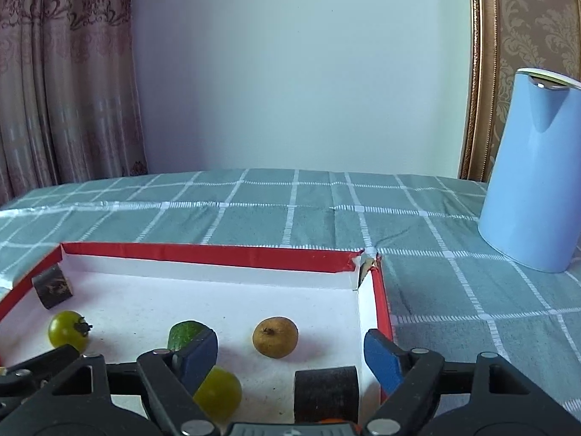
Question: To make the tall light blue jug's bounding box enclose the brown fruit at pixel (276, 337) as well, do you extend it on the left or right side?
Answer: left

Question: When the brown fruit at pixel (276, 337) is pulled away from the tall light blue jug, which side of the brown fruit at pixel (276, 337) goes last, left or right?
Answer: right

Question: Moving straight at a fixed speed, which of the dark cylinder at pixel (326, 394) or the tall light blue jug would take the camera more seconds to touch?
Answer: the tall light blue jug

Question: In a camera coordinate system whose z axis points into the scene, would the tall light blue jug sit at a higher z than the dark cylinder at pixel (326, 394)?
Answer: yes

